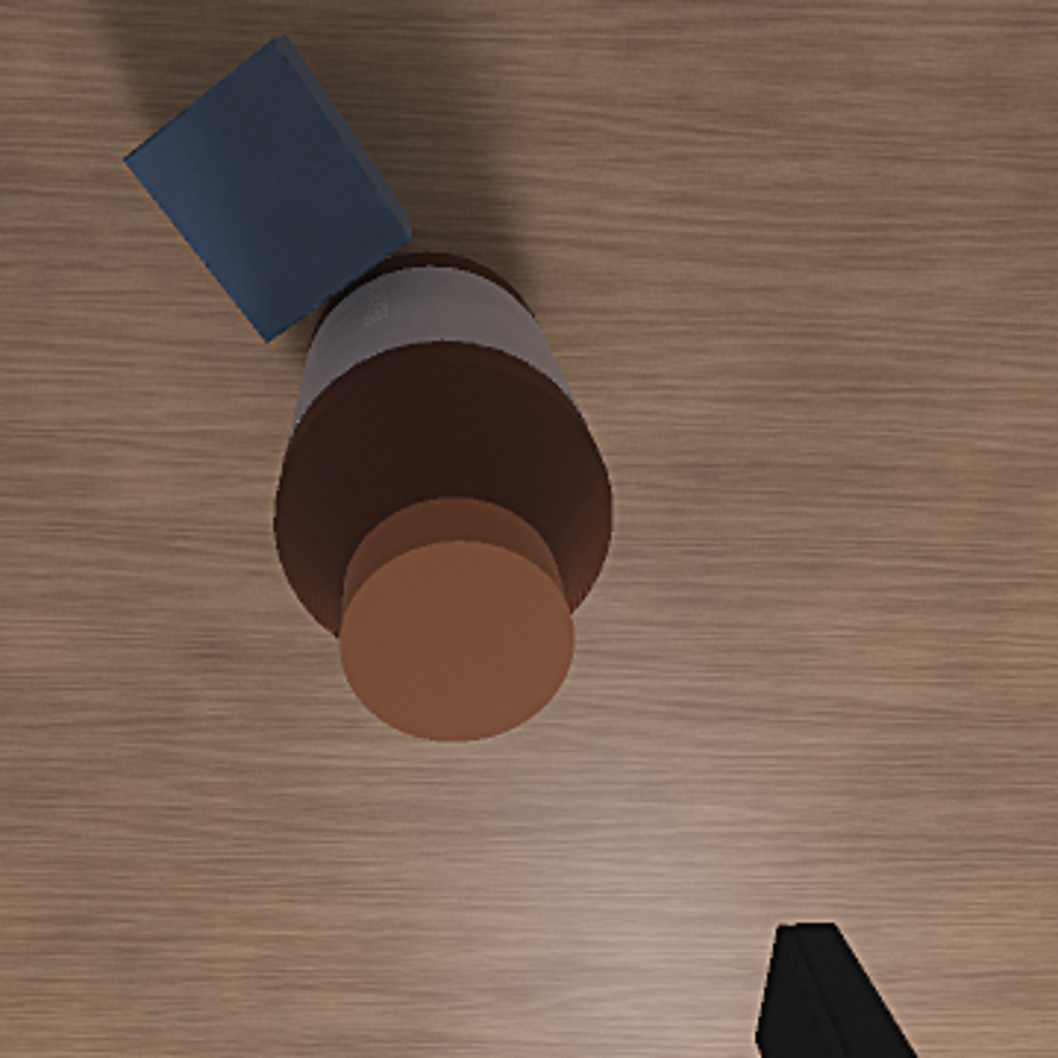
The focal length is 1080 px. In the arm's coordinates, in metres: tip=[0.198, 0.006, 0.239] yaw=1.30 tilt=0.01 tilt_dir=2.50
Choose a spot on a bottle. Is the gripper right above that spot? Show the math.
Bottle: at (442, 498)
Spot straight below the gripper: (350, 469)
Offset right in the picture: about 0.016 m
Offset up in the picture: about 0.038 m, after correcting for the viewing angle (in raw pixels, the point is below the landing spot)
Picture right, in the arm's axes = (cos(yaw), sin(yaw)) = (cos(1.30), sin(1.30)) = (0.267, 0.964)
Picture up, in the arm's axes = (-sin(yaw), cos(yaw)) = (-0.964, 0.267)
Move = offset right * picture right + offset up * picture up = 0.016 * (0.267, 0.964) + 0.038 * (-0.964, 0.267) = (-0.032, 0.026) m
New position = tip + move = (0.198, 0.006) + (-0.032, 0.026) = (0.166, 0.032) m
Length of the move = sqrt((-0.032)^2 + 0.026^2) = 0.041 m
Lined up (within 0.02 m)? 0.041 >= 0.02, so no
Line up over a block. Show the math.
Block: at (271, 189)
Spot straight below the gripper: (350, 469)
Offset right in the picture: about -0.012 m
Offset up in the picture: about 0.067 m
Picture right, in the arm's axes = (cos(yaw), sin(yaw)) = (cos(1.30), sin(1.30)) = (0.267, 0.964)
Picture up, in the arm's axes = (-sin(yaw), cos(yaw)) = (-0.964, 0.267)
Move = offset right * picture right + offset up * picture up = -0.012 * (0.267, 0.964) + 0.067 * (-0.964, 0.267) = (-0.068, 0.006) m
New position = tip + move = (0.198, 0.006) + (-0.068, 0.006) = (0.130, 0.012) m
Length of the move = sqrt((-0.068)^2 + 0.006^2) = 0.068 m
Lined up to begin with (within 0.02 m)? 0.068 >= 0.02, so no
